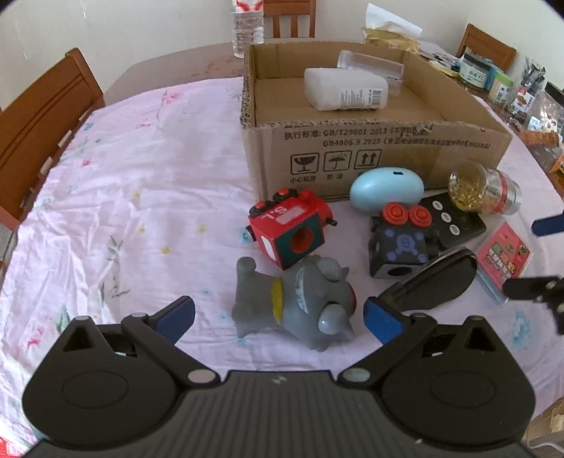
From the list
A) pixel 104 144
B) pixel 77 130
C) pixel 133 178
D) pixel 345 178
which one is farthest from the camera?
pixel 77 130

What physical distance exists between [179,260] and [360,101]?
24.3 centimetres

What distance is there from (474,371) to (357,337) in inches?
4.28

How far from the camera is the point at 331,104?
25.1 centimetres

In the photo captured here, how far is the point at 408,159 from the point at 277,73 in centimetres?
25.4

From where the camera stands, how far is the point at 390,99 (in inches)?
11.76

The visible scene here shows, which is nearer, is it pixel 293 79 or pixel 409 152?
pixel 409 152

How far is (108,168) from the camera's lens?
0.25 meters

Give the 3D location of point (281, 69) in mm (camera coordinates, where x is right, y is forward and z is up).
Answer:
(4, 328, 244)

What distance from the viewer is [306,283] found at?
13.1cm

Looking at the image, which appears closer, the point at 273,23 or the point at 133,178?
the point at 133,178

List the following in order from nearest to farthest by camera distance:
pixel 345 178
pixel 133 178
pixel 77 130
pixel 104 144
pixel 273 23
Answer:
1. pixel 345 178
2. pixel 133 178
3. pixel 104 144
4. pixel 77 130
5. pixel 273 23

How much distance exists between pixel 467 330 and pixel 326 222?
0.12 metres

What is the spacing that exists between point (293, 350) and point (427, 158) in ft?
0.58

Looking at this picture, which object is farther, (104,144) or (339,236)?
(104,144)

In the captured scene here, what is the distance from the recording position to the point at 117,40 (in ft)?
2.75

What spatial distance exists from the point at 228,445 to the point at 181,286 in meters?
0.15

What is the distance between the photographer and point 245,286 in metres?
0.14

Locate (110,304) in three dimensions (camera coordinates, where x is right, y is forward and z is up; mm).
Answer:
(-128, 164, -52)

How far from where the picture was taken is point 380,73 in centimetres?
28.1

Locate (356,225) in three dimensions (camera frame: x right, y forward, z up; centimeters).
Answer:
(6.1, 20.3, 0.9)

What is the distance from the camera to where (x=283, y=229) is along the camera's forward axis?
154mm

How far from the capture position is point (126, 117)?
0.32 meters
